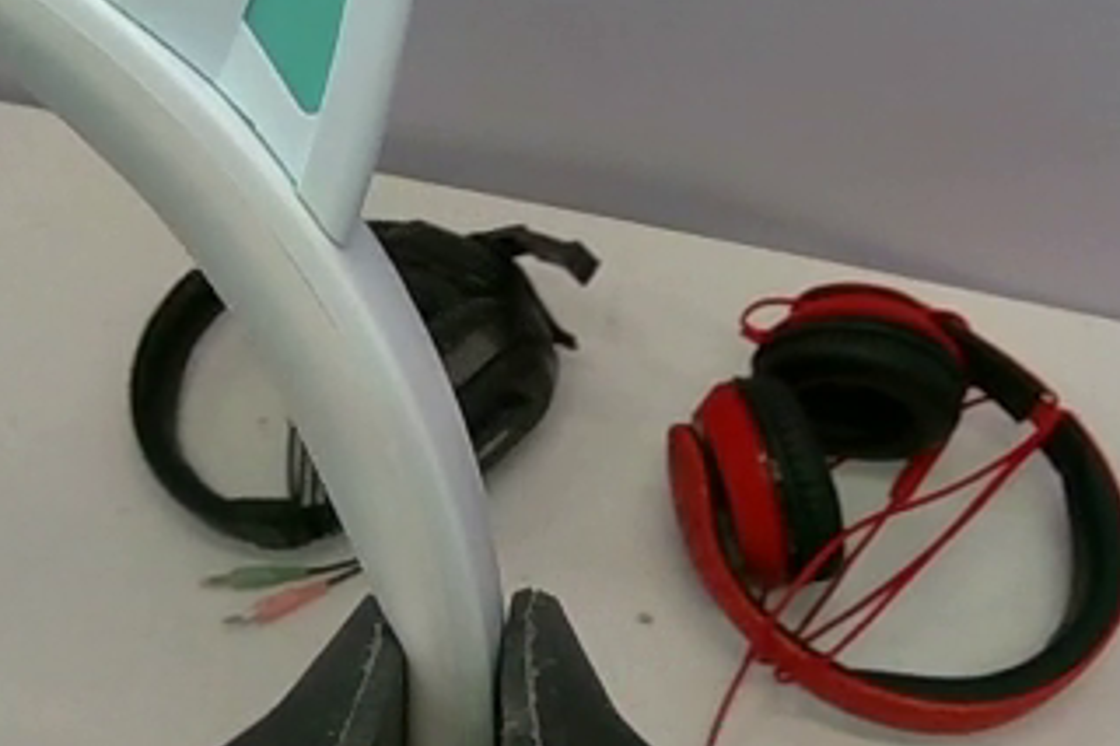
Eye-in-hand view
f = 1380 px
A cursor meant for the red headphones at (866, 376) was placed on the black headphones at (495, 330) by mistake. Which direction, as seen in this photo, corrects it: left or right?
right
Sliding the camera sideways to get the red headphones at (866, 376) out of the shot quickest, which way should it move, right or left?
left
